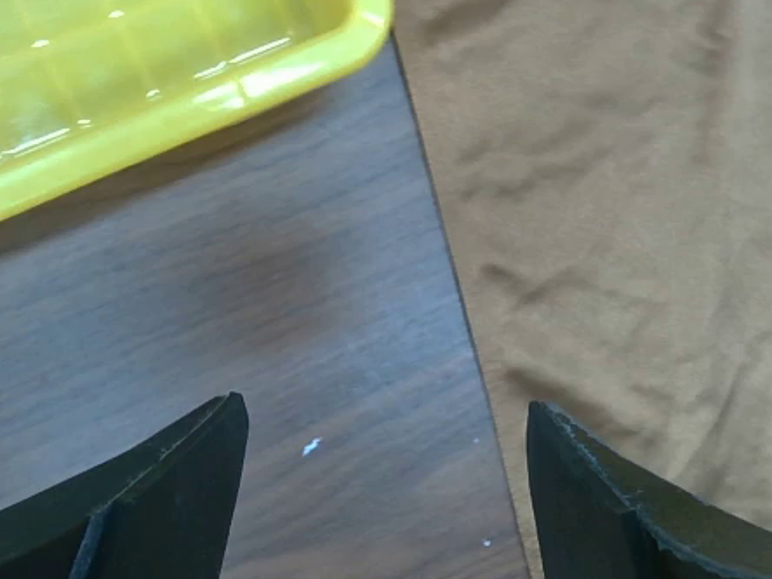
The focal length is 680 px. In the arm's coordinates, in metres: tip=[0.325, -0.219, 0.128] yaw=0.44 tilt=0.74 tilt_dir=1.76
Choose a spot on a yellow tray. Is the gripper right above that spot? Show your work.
Yellow tray: pixel (56, 32)
Spot straight below the gripper: (330, 330)
Offset right in the image ≈ -0.089 m
Offset up in the image ≈ 0.102 m
Image right, in the arm's axes = (cos(yaw), sin(yaw)) = (cos(0.44), sin(0.44)) = (0.905, 0.426)
Image up, in the arm's axes = (-sin(yaw), cos(yaw)) = (-0.426, 0.905)
Move = offset right × image right + offset up × image up = -0.089 × (0.905, 0.426) + 0.102 × (-0.426, 0.905) = (-0.124, 0.054) m
New position = tip + move = (0.325, -0.219) + (-0.124, 0.054) = (0.201, -0.165) m
Length of the move = √((-0.124)² + 0.054²) = 0.135 m
Lined up (within 0.02 m)? 0.135 ≥ 0.02, so no
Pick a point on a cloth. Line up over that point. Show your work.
Cloth: pixel (691, 87)
Spot straight below the gripper: (330, 330)
Offset right in the image ≈ 0.149 m
Offset up in the image ≈ 0.097 m
Image right, in the arm's axes = (cos(yaw), sin(yaw)) = (cos(0.44), sin(0.44)) = (0.905, 0.426)
Image up, in the arm's axes = (-sin(yaw), cos(yaw)) = (-0.426, 0.905)
Move = offset right × image right + offset up × image up = 0.149 × (0.905, 0.426) + 0.097 × (-0.426, 0.905) = (0.094, 0.151) m
New position = tip + move = (0.325, -0.219) + (0.094, 0.151) = (0.419, -0.068) m
Length of the move = √(0.094² + 0.151²) = 0.178 m
Lined up already (within 0.02 m)? 0.178 ≥ 0.02, so no
